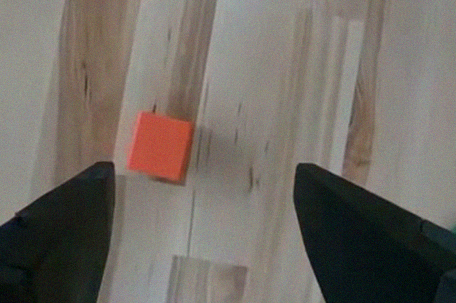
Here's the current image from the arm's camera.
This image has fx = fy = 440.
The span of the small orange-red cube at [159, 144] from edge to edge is 3.1cm.
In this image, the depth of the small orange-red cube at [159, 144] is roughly 22.6cm.
